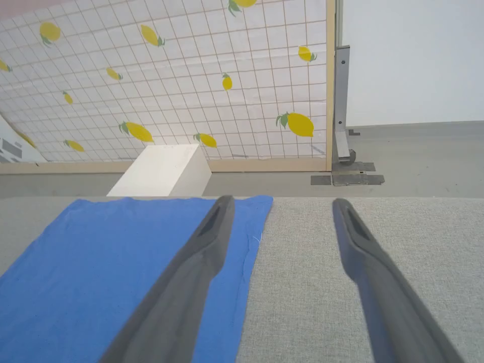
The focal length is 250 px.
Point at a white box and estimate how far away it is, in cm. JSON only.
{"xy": [163, 171], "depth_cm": 81.6}
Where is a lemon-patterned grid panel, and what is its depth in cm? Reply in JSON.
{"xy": [177, 76], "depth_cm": 73.6}
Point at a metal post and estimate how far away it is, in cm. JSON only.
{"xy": [342, 101], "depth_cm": 88.7}
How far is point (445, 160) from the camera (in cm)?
84.0
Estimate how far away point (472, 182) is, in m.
0.753
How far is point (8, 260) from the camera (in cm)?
33.8
